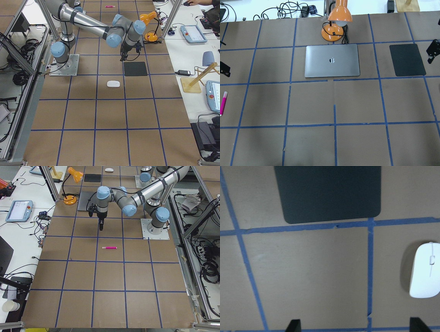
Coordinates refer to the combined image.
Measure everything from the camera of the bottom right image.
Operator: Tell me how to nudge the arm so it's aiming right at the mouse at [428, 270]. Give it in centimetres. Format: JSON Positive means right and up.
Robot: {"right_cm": 14.3, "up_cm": 2.1}
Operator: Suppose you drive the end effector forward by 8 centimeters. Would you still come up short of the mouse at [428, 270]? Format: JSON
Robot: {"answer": true}
